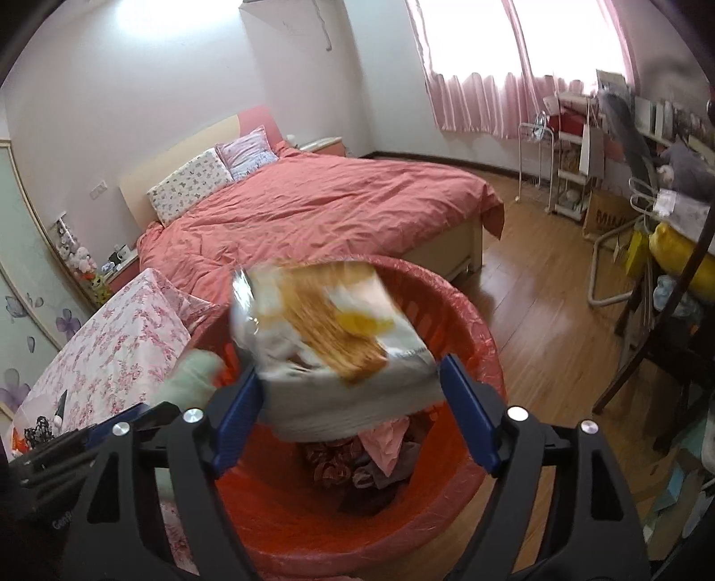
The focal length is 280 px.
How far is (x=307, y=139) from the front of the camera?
2.499 metres

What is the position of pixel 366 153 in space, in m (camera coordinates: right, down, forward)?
(0.126, -1.654, 2.986)

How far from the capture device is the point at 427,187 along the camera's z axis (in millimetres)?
935

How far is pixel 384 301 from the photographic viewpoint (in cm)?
13.4

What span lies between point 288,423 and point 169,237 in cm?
189.6

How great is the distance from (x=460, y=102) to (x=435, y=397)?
250.7 centimetres

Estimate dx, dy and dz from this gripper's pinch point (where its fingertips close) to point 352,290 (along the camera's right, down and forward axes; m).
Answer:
(-0.003, -0.037, 0.008)

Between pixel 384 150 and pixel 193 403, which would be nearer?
pixel 193 403

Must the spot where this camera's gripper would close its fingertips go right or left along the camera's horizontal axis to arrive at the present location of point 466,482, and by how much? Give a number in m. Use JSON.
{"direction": "right", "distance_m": 0.056}

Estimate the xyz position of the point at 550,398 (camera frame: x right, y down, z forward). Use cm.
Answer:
(65.6, 35.9, 70.2)

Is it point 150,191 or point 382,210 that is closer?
point 382,210

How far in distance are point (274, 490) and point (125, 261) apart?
90.25 inches

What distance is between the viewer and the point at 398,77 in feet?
6.883

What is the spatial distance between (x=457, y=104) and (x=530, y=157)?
2.523ft

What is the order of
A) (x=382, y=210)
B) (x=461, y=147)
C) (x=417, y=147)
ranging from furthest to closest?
1. (x=417, y=147)
2. (x=461, y=147)
3. (x=382, y=210)

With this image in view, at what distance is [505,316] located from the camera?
1009 millimetres

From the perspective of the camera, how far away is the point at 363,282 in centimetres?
14.1

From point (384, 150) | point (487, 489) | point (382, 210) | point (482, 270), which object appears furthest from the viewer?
point (384, 150)

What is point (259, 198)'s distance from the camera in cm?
144.2

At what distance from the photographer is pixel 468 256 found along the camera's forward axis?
3.841 feet

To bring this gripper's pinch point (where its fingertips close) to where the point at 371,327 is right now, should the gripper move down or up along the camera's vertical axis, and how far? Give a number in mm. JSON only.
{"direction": "up", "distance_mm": 20}

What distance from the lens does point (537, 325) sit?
926mm

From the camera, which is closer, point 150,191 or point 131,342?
point 131,342

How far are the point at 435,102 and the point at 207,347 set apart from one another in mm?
2592

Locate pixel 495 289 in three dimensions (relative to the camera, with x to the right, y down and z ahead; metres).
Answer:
(0.626, -0.009, 1.124)

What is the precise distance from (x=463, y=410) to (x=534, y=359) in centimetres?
98.8

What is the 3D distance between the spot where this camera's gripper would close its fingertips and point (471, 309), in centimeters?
10.5
